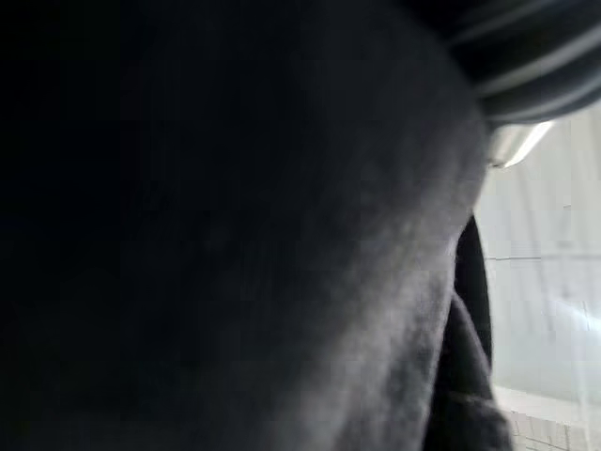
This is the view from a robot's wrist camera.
Prompt: Who's closer to the camera, pixel x=417, y=80 or pixel x=117, y=108?
Response: pixel x=117, y=108

Prompt: Estimate the camera's range to pixel x=271, y=29. Use centimeters.
Response: 6.9

Prompt: How far off is pixel x=352, y=271 from pixel x=197, y=80? Use centimeters.
Response: 5.8

Prompt: Estimate the camera's range to pixel x=197, y=80. Use centimeters.
Response: 6.5

Prompt: does pixel x=272, y=141 sit further than 16 centimetres away from the lens
Response: no

Prompt: Give me the range from the camera to pixel x=352, y=271. Use centimeters.
Response: 7.3

